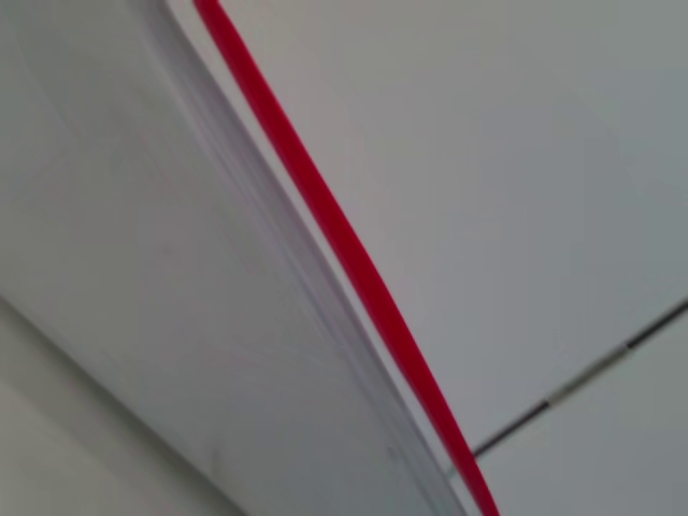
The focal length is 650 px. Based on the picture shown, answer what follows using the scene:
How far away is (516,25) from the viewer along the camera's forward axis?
0.303 metres

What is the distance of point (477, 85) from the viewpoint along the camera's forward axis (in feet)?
1.025

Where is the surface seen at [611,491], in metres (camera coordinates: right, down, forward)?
(0.113, 0.101, 0.286)

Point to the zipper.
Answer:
(324, 210)

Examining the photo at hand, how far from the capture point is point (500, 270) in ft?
1.006

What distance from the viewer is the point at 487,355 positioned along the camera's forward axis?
31.0 centimetres

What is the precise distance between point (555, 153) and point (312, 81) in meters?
0.131

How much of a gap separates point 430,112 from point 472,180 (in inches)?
1.58

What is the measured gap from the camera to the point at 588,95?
0.938ft

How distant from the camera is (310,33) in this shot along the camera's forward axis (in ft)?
1.110

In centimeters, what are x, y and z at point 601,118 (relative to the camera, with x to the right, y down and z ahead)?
(10.8, -6.1, 28.3)

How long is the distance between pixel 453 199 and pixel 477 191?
0.013 m

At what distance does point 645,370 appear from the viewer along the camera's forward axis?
0.278 meters

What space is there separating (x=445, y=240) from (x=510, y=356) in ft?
0.208

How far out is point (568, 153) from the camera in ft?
0.953
